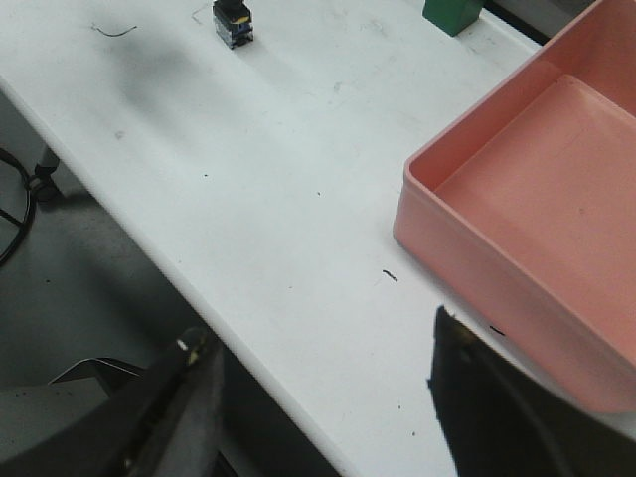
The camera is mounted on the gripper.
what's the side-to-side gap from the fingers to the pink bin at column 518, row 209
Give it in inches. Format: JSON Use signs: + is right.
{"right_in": 7.3}

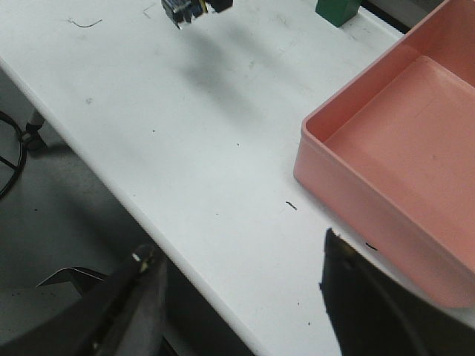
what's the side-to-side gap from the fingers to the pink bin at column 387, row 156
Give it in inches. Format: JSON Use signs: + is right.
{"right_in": 7.3}

